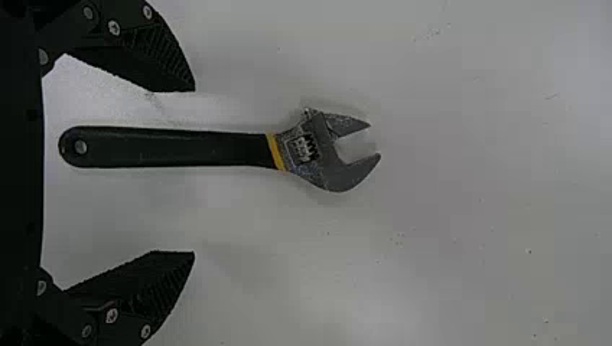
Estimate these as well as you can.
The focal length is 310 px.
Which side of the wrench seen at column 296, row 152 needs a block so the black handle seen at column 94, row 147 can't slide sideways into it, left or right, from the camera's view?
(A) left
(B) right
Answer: (A)
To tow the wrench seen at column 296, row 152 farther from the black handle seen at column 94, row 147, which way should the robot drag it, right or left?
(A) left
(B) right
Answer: (B)
